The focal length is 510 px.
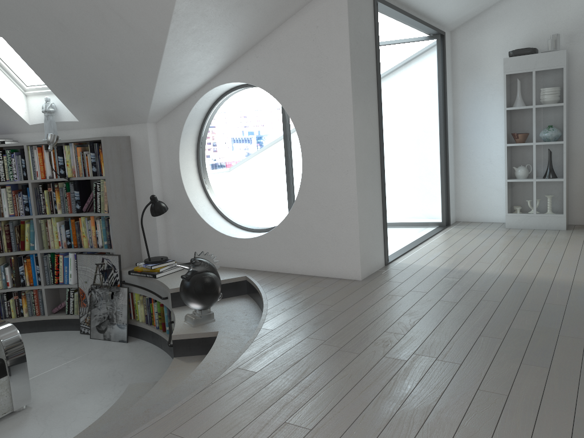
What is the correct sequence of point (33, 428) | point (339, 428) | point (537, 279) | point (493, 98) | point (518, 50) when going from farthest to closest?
point (493, 98)
point (518, 50)
point (537, 279)
point (33, 428)
point (339, 428)

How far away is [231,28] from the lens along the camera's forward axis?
4.02 meters

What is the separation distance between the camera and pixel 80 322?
5373 mm

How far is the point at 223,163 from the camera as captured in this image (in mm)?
34789

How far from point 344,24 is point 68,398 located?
3653 mm

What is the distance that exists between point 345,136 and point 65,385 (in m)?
3.09

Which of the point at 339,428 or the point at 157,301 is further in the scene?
the point at 157,301

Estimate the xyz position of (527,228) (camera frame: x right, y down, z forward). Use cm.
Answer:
(276, 30, 593)

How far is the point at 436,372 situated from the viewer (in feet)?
8.25

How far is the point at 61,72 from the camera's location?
4.60 metres

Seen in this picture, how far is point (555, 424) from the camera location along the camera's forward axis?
2.01m

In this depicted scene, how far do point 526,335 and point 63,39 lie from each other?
4003mm

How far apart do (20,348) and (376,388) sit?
2.82 m

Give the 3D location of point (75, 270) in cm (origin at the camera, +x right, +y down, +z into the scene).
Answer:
(-234, 72, 546)

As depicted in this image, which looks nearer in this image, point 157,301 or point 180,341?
point 180,341

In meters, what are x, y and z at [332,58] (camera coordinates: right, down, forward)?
(0.33, -1.18, 4.09)

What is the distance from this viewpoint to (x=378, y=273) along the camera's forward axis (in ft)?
14.5

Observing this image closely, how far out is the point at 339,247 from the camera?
4.30m

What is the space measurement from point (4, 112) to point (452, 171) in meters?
5.28

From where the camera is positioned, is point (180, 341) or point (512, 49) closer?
point (180, 341)

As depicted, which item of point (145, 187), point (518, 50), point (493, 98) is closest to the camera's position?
point (145, 187)

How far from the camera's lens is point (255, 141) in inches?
1380

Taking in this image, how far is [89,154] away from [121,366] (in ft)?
7.11
